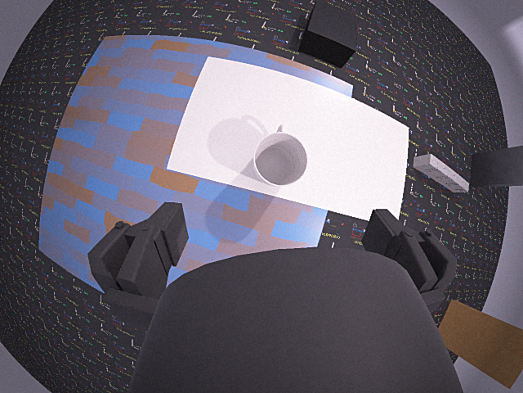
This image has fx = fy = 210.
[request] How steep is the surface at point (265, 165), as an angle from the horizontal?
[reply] 0°.
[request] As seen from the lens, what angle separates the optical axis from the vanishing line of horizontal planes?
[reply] 84°.
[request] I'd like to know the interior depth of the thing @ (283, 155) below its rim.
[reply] 10.1 centimeters.
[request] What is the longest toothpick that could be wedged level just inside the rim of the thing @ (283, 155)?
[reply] 9.3 centimeters.
